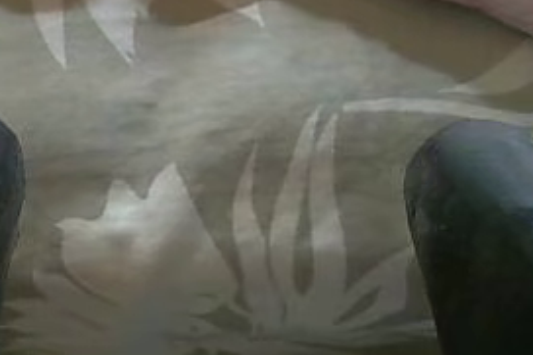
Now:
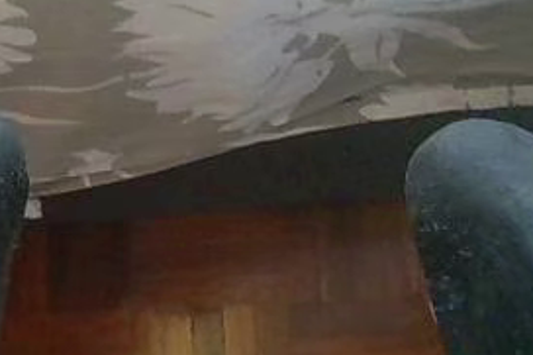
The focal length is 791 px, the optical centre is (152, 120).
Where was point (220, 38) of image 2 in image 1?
[110, 347]
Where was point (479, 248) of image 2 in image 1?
on the gripper
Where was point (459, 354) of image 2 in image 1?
on the gripper
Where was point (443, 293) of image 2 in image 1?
on the gripper
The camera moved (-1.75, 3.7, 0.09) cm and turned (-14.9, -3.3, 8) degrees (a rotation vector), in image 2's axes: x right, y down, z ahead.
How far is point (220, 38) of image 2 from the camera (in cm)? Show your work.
Same point in image 1: (110, 347)
Lens distortion: small
Corrected for the turn = (110, 347) rotated by (14.9, 3.3, -8) degrees = (173, 136)
Parallax in y = 136 - 38 = 98 px
Pixels from centre = 136 - 120 = 16 px
Depth = (focal length × move down - pixels from centre × move ahead) / parallax = (791 × 3.7 - 16 × 0.09) / 98 = (2926.7 - 1.44) / 98 = 2925.26 / 98 = 29.8 cm
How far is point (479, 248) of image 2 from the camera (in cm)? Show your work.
Same point in image 1: it moves with the camera, so can't triangulate
Estimated depth ≈ 8.2 cm
